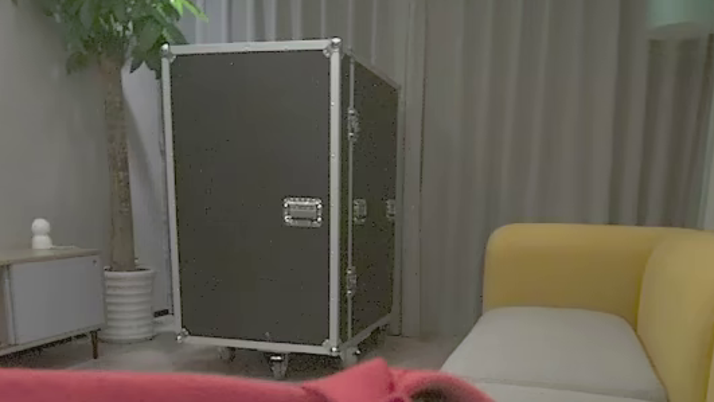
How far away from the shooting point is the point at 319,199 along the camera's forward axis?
8.604 feet

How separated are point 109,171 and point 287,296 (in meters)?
1.359

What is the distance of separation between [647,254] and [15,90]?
2.753m

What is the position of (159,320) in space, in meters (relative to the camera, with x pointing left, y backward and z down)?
(1.116, -3.735, 0.669)

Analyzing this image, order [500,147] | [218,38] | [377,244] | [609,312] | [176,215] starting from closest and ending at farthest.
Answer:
[609,312]
[176,215]
[377,244]
[500,147]
[218,38]

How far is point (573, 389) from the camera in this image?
1436 mm

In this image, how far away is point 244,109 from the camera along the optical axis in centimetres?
271.4

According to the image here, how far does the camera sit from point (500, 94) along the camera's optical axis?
3581 millimetres

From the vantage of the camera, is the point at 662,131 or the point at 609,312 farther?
the point at 662,131

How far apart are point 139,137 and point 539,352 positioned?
2702 mm

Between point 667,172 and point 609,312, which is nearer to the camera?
point 609,312

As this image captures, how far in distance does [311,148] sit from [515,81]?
1.409 metres

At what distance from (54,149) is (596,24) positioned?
2682 mm

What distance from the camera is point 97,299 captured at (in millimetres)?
2994

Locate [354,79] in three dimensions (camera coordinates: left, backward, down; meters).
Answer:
(0.007, -2.727, -0.451)

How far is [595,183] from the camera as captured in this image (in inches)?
134.60

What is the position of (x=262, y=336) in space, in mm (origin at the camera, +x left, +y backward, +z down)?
(389, -2695, 552)

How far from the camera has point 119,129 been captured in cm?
343.2

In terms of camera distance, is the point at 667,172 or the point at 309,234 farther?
the point at 667,172

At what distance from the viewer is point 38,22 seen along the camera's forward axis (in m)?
3.297

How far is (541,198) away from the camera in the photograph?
3492 mm

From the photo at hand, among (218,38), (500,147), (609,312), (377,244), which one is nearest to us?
(609,312)

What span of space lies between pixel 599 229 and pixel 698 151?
1.011 meters
